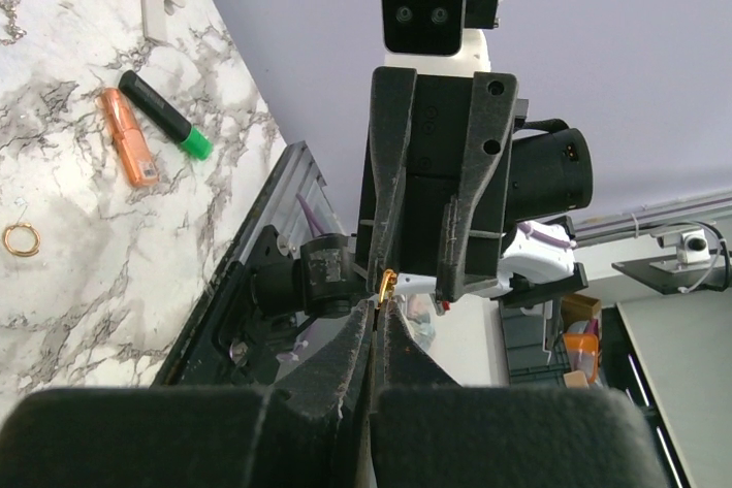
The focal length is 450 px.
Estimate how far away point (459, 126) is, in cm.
21.4
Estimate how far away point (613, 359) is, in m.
2.986
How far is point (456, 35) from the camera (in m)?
0.229
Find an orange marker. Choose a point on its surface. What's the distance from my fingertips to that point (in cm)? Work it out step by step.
Where the fingertips would meet: at (377, 309), depth: about 14.9 cm
Orange marker: at (135, 155), depth: about 38.5 cm
Ahead = object depth - fingertip depth = 38.5 - 14.9 = 23.6 cm
Right of the fingertips: about -22.2 cm
Down from the fingertips: about -10.4 cm
Total distance = sqrt(ahead^2 + right^2 + down^2) = sqrt(23.6^2 + (-22.2)^2 + (-10.4)^2) = 34.0 cm
